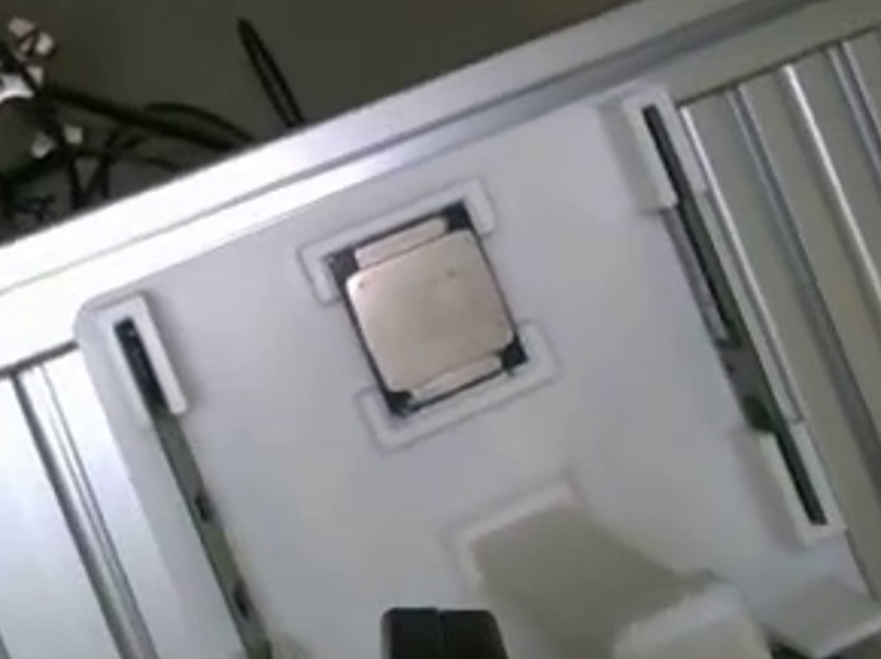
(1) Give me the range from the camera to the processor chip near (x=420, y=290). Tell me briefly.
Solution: The depth of the processor chip near (x=420, y=290) is 35.0 cm.
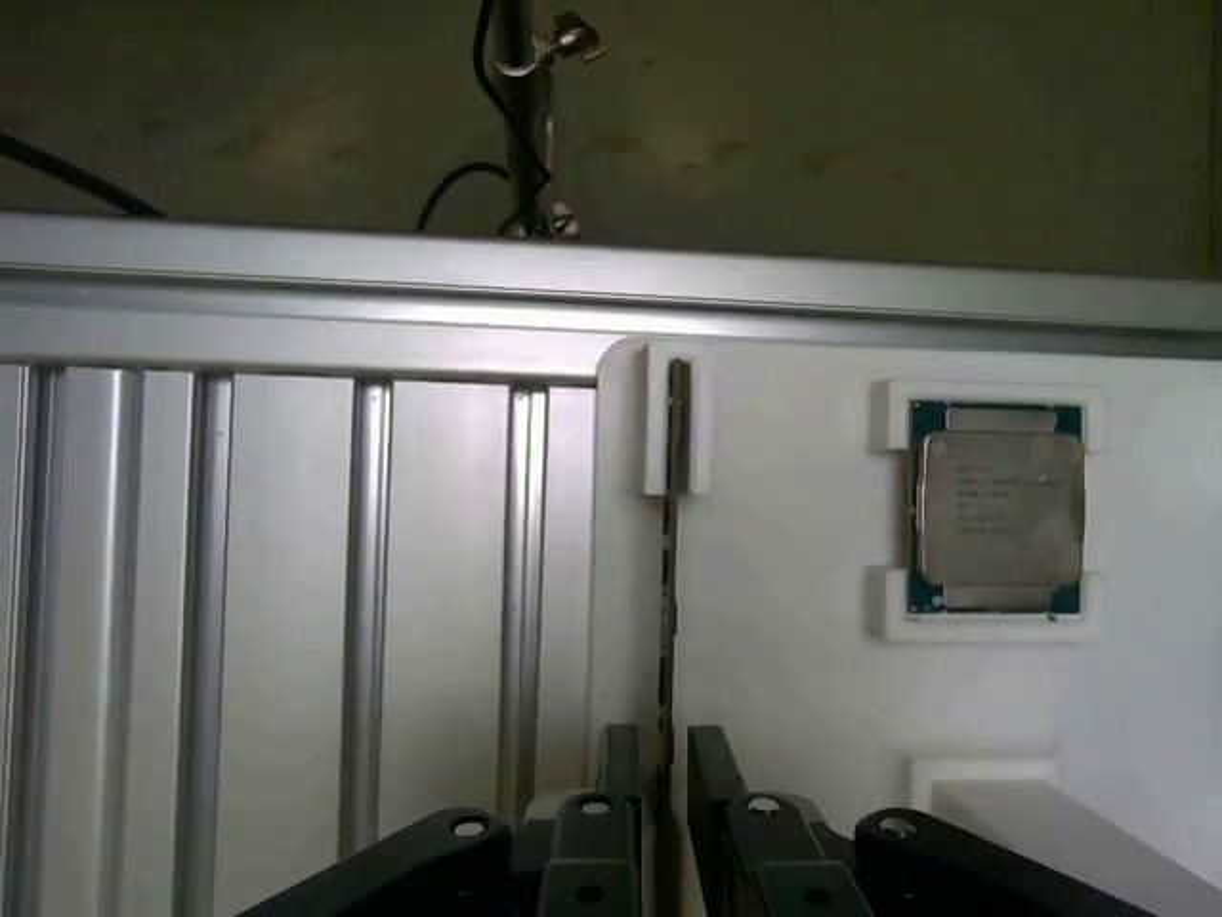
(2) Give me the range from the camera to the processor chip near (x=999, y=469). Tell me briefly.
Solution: The depth of the processor chip near (x=999, y=469) is 18.1 cm.
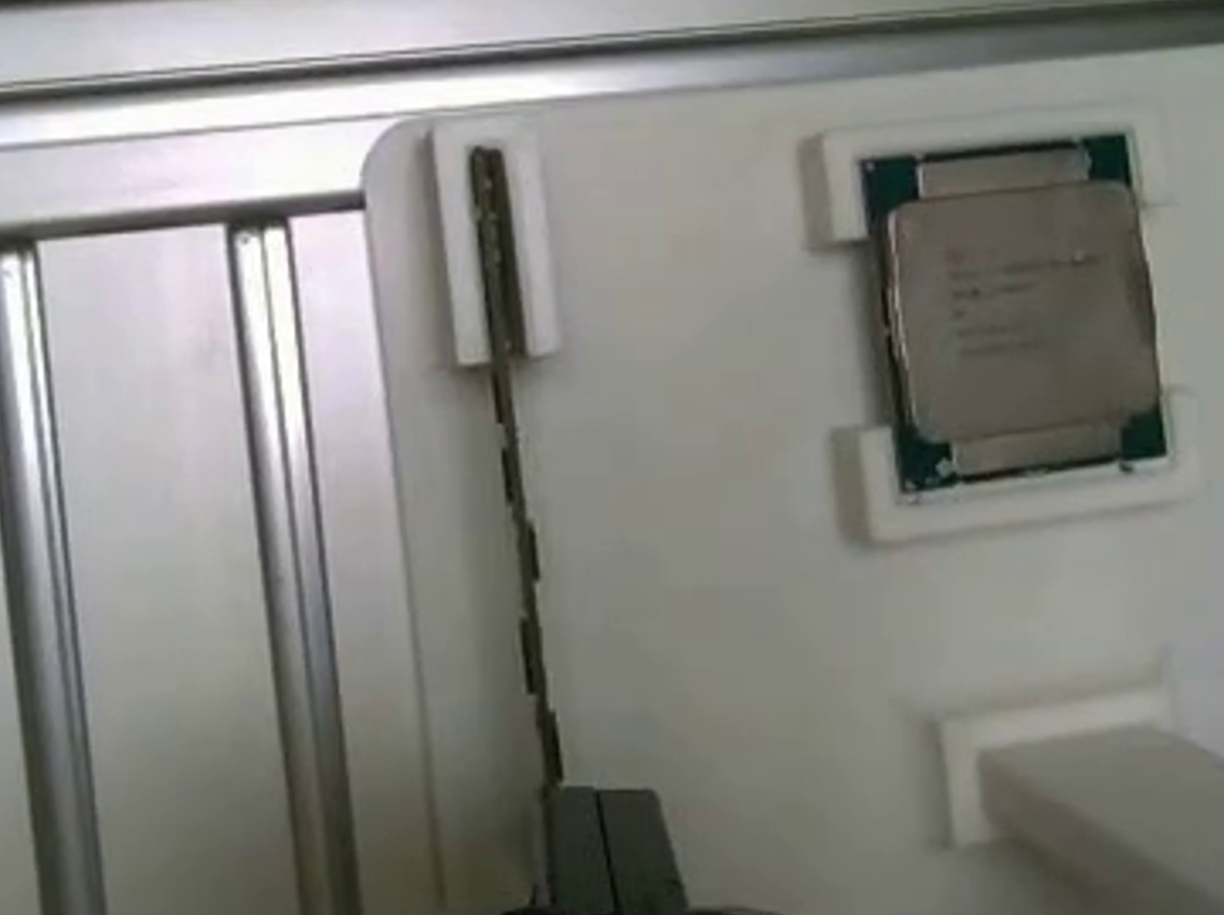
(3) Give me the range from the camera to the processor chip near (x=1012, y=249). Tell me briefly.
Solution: The depth of the processor chip near (x=1012, y=249) is 20.5 cm.
